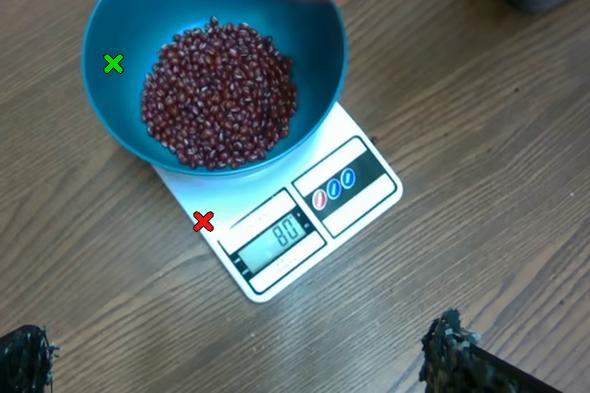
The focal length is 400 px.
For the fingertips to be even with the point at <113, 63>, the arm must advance 22.2 cm.
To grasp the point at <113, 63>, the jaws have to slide left.
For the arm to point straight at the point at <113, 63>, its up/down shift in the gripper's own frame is 4.3 cm up.
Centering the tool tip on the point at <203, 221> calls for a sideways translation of 2.9 cm to the left.
